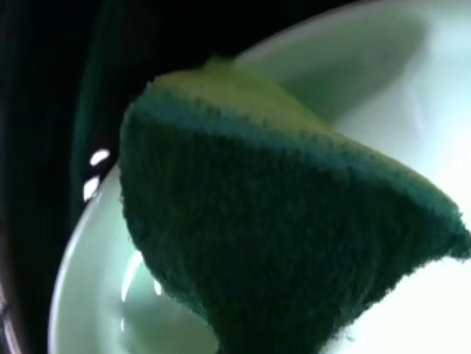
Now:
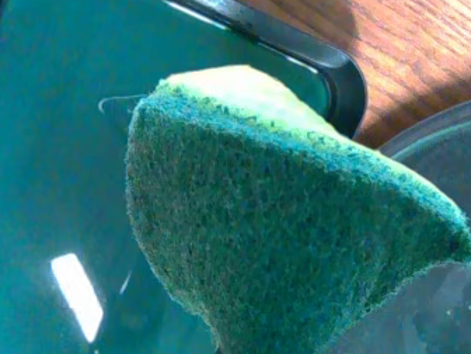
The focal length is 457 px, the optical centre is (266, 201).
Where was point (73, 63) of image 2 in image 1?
out of view
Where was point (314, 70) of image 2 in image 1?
out of view
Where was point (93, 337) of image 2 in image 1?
out of view
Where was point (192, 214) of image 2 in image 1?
moved
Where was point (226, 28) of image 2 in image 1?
out of view
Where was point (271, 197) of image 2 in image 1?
moved
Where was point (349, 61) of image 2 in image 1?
out of view
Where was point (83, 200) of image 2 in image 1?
out of view
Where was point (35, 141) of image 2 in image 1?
out of view
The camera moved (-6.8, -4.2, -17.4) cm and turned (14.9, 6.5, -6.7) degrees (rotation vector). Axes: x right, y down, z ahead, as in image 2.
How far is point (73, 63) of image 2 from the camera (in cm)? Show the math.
In image 1: out of view, so can't triangulate
Depth by eye ≈ 23.3 cm
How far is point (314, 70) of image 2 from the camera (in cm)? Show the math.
In image 1: out of view, so can't triangulate
Depth by eye ≈ 24.8 cm
